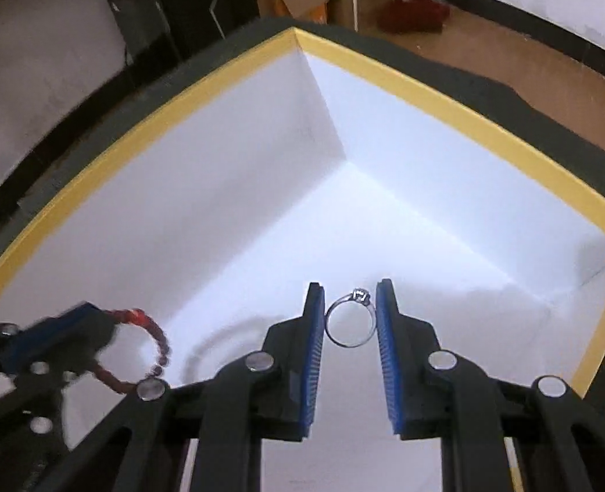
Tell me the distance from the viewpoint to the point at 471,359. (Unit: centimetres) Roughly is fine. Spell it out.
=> twenty centimetres
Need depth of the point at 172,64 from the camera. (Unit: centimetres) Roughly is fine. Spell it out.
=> ninety-one centimetres
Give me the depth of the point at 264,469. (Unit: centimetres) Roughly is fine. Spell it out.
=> nineteen centimetres
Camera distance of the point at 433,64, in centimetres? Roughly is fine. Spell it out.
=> thirty-four centimetres
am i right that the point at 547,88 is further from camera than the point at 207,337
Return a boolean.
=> true
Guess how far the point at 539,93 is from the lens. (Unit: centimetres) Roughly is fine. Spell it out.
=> eighty-eight centimetres
